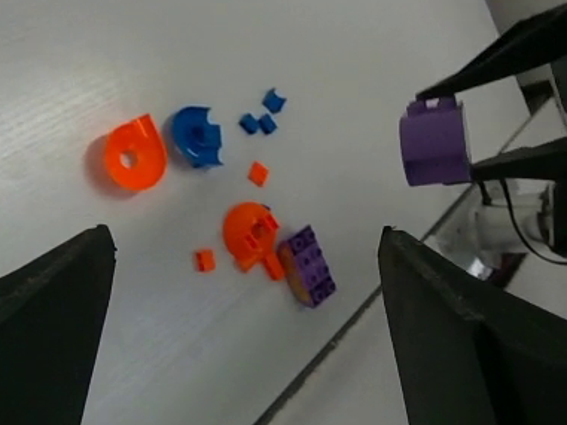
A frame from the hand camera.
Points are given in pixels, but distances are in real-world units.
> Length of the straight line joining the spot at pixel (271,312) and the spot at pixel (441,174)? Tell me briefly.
Estimated: 227 millimeters.
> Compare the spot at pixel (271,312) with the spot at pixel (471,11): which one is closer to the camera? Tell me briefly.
Looks like the spot at pixel (271,312).
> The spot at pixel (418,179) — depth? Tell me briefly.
Approximately 300 millimeters.
